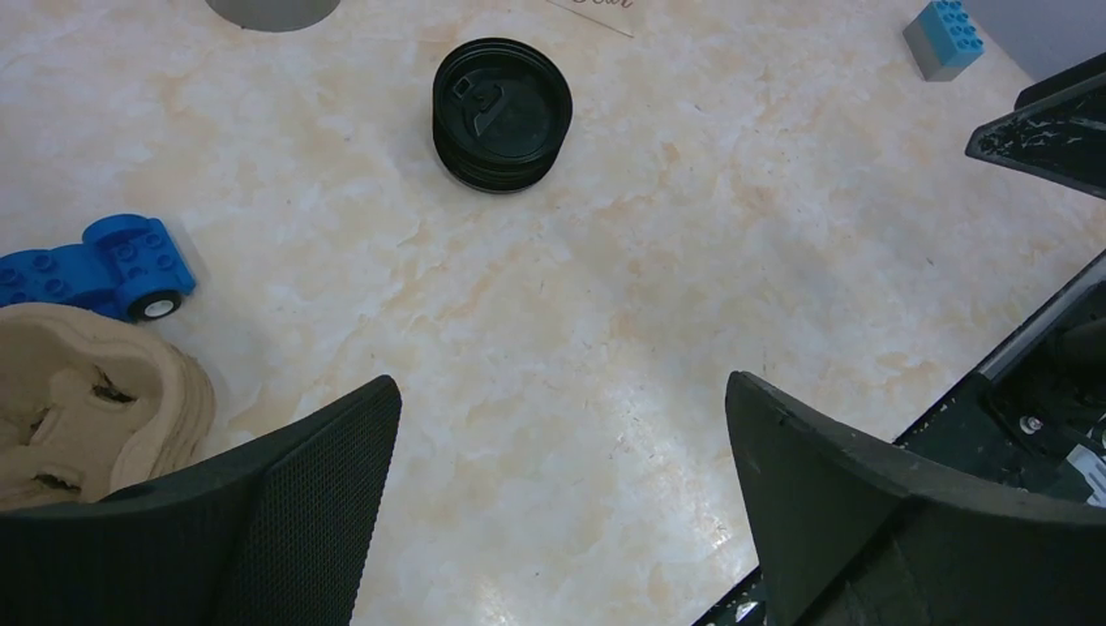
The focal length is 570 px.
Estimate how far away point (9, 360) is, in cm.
25.7
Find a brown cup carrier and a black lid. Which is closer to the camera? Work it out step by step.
Brown cup carrier: pixel (104, 394), depth ≈ 28.8 cm
Black lid: pixel (501, 88), depth ≈ 38.3 cm
Depths: 28.8 < 38.3
Answer: brown cup carrier
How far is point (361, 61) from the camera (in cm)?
43.2
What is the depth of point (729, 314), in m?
0.42
